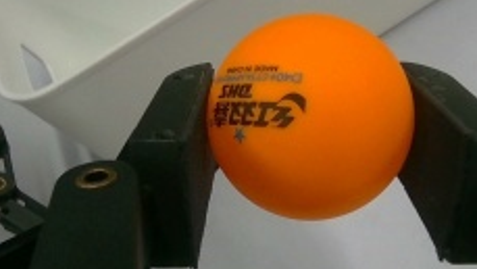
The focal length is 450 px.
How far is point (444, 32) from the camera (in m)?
0.251
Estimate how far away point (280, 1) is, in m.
0.195
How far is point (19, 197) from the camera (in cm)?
18.1
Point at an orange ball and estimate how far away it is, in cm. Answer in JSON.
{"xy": [311, 103], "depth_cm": 7.8}
